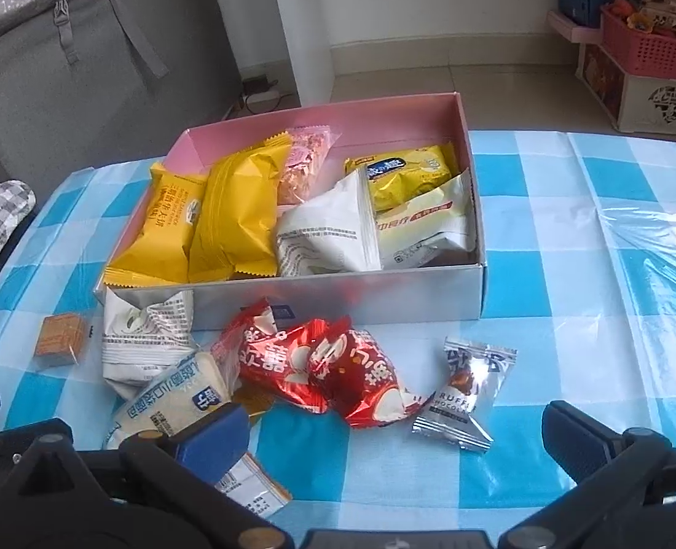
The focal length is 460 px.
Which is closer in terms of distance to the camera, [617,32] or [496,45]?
[617,32]

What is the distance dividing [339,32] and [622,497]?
1308mm

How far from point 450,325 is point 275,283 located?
0.102 meters

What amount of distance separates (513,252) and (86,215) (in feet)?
1.308

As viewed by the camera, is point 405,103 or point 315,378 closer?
point 315,378

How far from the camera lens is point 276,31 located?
1110 millimetres

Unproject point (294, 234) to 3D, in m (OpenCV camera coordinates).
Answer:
(-0.025, -0.023, 0.259)

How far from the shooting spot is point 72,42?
0.513m

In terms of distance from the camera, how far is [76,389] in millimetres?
284

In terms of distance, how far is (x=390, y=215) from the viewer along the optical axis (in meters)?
0.297

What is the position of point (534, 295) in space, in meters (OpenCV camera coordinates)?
(0.118, 0.012, 0.258)

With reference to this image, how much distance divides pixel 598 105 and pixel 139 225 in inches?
42.88

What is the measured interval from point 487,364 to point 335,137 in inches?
9.73

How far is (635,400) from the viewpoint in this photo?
7.85 inches

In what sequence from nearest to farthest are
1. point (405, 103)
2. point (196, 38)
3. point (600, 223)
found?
point (600, 223), point (405, 103), point (196, 38)

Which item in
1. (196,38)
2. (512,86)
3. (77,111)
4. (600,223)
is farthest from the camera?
(512,86)

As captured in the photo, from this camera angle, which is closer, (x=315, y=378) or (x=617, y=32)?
(x=315, y=378)

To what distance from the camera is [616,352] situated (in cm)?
22.1

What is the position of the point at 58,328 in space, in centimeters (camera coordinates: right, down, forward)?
(-21.5, 3.7, 30.0)

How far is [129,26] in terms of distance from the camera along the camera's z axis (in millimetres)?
652

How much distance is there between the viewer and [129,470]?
7.8cm

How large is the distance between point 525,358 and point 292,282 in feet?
0.441

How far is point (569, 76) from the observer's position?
1078mm
